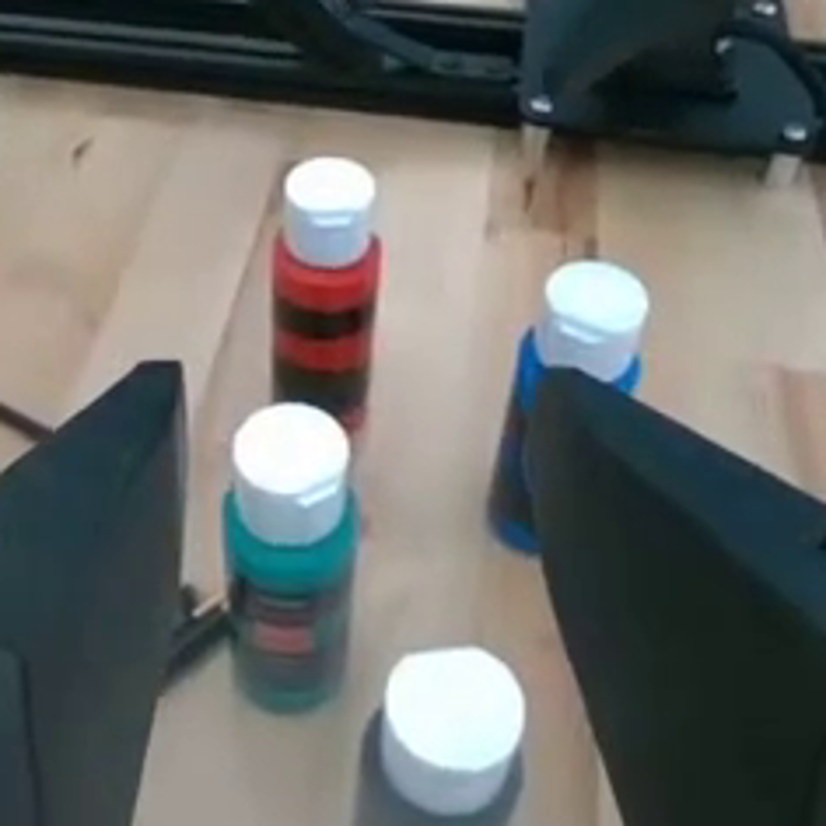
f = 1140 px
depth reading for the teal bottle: 0.27 m
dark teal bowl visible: No
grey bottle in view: Yes
